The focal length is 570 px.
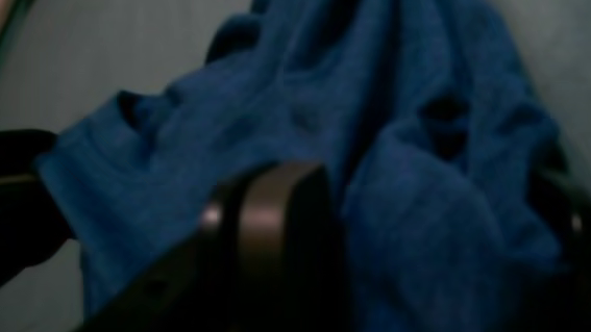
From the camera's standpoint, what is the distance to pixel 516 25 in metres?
0.150

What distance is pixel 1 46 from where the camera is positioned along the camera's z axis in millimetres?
692

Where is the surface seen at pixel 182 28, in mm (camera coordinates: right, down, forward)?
(-56, -72, 334)

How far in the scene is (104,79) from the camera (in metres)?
0.418

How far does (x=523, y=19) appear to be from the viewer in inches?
5.93

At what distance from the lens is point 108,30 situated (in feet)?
1.400

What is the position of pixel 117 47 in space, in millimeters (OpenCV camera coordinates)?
(-109, -74, 410)

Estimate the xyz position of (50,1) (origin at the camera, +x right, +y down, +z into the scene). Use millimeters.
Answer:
(-201, -137, 559)

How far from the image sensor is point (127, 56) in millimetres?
390

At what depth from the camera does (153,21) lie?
36.9 centimetres

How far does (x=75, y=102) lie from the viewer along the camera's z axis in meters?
0.461

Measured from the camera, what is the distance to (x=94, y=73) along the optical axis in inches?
17.13
